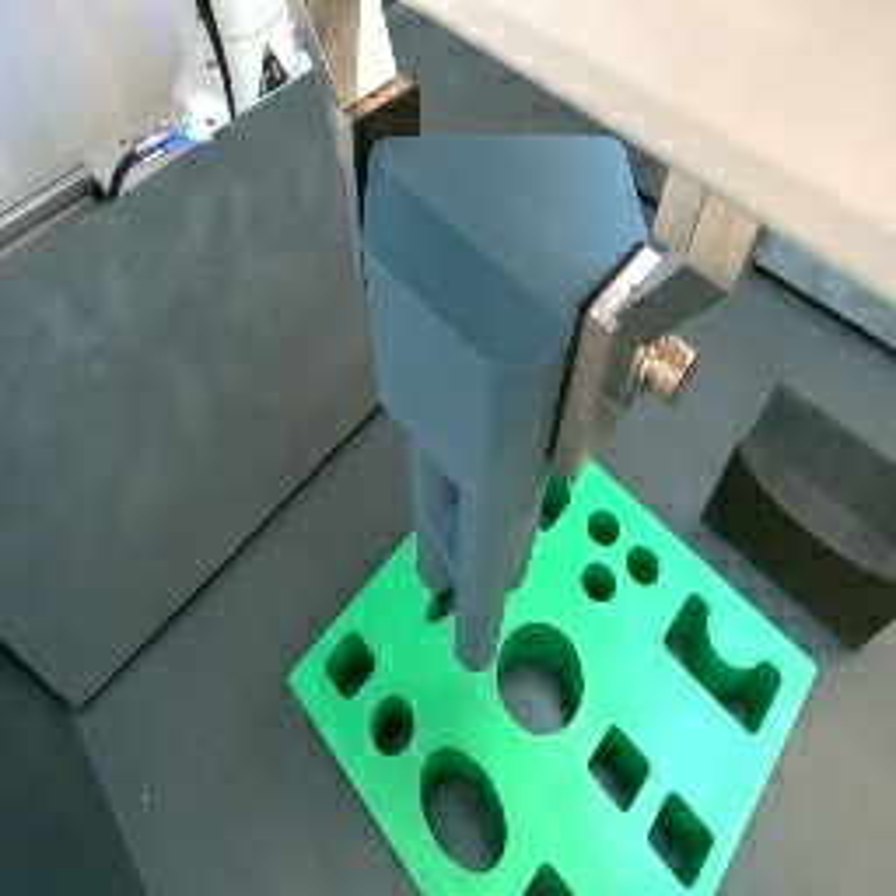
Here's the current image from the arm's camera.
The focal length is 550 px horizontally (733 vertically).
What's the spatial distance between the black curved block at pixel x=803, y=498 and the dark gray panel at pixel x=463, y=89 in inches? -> The dark gray panel at pixel x=463, y=89 lies at a distance from the black curved block at pixel x=803, y=498 of about 15.4 inches.
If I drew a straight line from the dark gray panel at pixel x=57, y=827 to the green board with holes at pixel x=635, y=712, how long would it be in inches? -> Measured in 3D, the distance from the dark gray panel at pixel x=57, y=827 to the green board with holes at pixel x=635, y=712 is 12.9 inches.
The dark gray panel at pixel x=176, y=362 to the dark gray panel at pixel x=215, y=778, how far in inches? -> The straight-line distance between the dark gray panel at pixel x=176, y=362 and the dark gray panel at pixel x=215, y=778 is 8.1 inches.
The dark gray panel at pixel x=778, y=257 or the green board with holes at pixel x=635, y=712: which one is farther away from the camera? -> As for the dark gray panel at pixel x=778, y=257 and the green board with holes at pixel x=635, y=712, the farther away is the dark gray panel.
